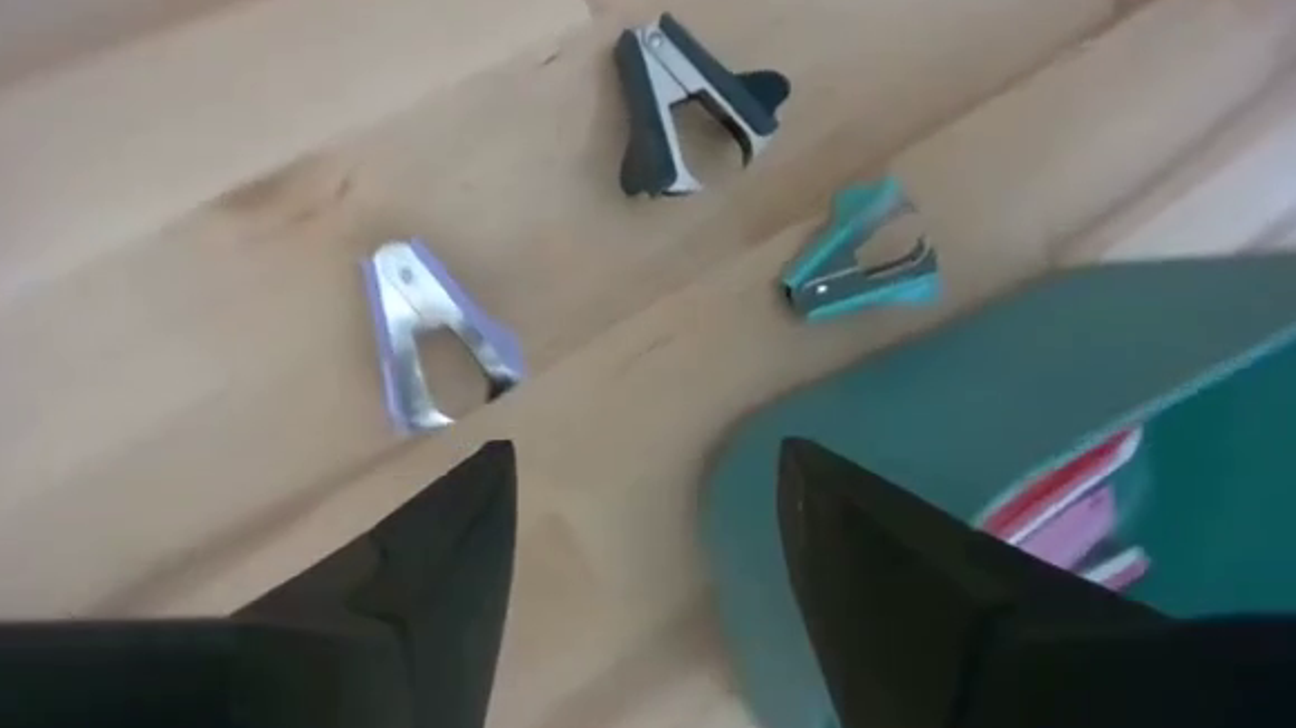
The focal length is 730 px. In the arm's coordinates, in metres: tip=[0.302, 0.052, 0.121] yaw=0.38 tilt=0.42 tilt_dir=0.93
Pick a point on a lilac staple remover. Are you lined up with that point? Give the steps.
Lilac staple remover: pixel (412, 298)
Spot straight below the gripper: (481, 356)
Offset right in the image ≈ -0.019 m
Offset up in the image ≈ 0.017 m
Image right, in the arm's axes = (cos(yaw), sin(yaw)) = (cos(0.38), sin(0.38)) = (0.929, 0.371)
Image up, in the arm's axes = (-sin(yaw), cos(yaw)) = (-0.371, 0.929)
Move = offset right × image right + offset up × image up = -0.019 × (0.929, 0.371) + 0.017 × (-0.371, 0.929) = (-0.024, 0.009) m
Goal = tip + move = (0.302, 0.052) + (-0.024, 0.009) = (0.278, 0.061) m
Length of the move = √((-0.024)² + 0.009²) = 0.026 m
Lined up (within 0.02 m)? 0.026 ≥ 0.02, so no
